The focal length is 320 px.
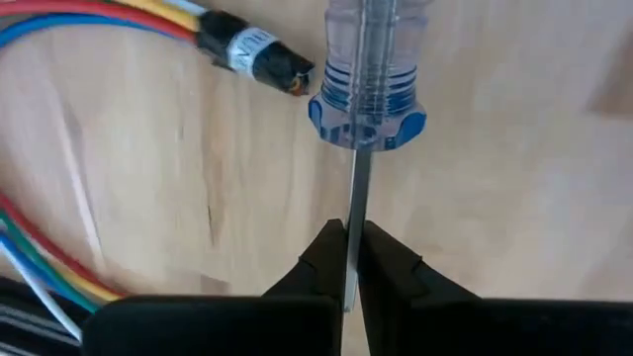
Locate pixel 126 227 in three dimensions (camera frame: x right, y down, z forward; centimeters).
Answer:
(-10.9, 2.6, 17.8)

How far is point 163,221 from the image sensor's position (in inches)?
6.60

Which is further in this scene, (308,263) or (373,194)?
(373,194)

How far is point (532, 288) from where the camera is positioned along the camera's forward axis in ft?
0.440

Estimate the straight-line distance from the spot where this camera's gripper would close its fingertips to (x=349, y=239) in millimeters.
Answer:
18

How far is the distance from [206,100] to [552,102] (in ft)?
0.396

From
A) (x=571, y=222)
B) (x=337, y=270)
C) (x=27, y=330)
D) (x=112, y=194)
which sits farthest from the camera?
(x=27, y=330)

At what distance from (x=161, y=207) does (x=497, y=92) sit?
6.15 inches

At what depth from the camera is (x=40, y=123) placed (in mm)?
154

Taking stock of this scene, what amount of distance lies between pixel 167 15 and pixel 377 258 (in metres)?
0.104

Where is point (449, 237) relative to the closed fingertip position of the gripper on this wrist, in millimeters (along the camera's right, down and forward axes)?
(43, 4, 22)

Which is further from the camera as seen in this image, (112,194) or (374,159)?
(112,194)

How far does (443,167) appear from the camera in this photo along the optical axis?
0.385 ft

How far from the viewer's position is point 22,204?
190 mm

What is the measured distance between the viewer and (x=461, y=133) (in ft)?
0.359

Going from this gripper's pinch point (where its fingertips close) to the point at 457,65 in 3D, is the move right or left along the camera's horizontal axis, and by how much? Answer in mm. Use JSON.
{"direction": "right", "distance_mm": 33}

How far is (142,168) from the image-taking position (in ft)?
0.502

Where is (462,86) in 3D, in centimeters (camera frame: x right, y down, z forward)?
(4.6, -3.0, 10.2)

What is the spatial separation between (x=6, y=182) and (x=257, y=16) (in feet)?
0.612

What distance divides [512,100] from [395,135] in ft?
0.163

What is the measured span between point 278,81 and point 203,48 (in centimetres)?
2.9

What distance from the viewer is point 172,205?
6.32 inches

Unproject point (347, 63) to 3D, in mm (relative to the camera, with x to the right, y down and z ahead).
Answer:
(7, -27, 75)

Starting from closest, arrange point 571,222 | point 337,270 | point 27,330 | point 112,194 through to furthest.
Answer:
point 337,270
point 571,222
point 112,194
point 27,330

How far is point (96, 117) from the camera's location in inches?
5.67

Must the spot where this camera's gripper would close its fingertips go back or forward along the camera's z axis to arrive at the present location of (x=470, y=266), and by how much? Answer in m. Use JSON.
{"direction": "forward", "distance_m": 0.026}

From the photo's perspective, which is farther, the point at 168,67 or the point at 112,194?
the point at 112,194
